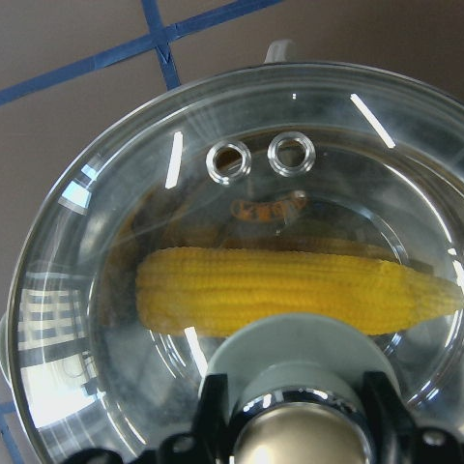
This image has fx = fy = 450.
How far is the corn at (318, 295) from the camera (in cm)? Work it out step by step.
Physical span ≈ 17.1 cm
Endpoints: (137, 289), (462, 300)
Span in the image = √((462 - 137)² + (300 - 289)²) = 325 px
Depth = focal length × physical span / span in the image = 450 × 17.1 / 325 = 23.7 cm
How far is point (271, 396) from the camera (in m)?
0.134
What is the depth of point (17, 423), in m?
0.388
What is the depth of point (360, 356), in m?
0.153
